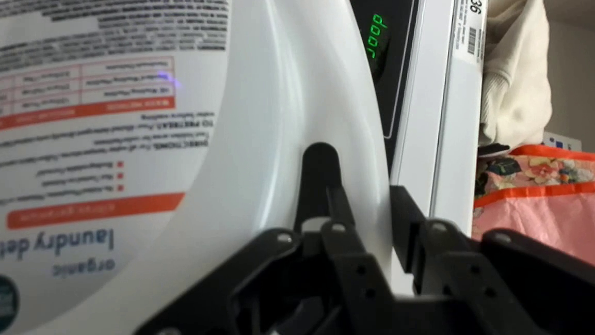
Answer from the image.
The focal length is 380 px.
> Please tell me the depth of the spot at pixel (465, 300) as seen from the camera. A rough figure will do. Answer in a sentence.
Looking through the camera, the spot at pixel (465, 300) is about 9 centimeters away.
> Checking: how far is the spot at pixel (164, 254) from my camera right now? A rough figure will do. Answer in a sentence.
In this image, the depth of the spot at pixel (164, 254) is roughly 12 centimeters.
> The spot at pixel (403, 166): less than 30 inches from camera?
Yep.
